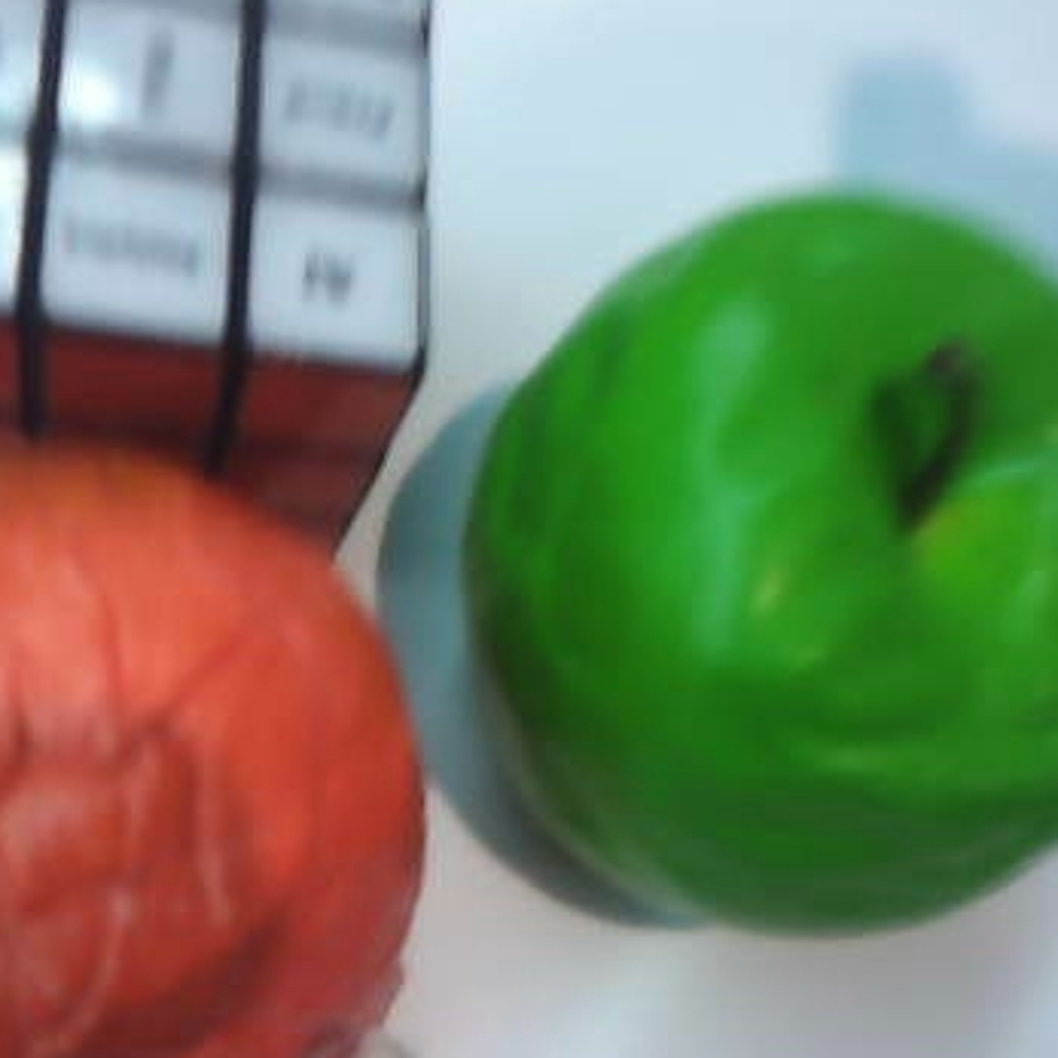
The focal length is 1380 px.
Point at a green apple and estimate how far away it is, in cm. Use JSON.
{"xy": [836, 553], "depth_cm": 12.8}
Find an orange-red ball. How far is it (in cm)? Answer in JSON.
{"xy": [32, 861], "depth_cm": 10.5}
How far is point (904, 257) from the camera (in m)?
0.141
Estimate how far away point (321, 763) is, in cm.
11.7
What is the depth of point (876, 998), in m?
0.193
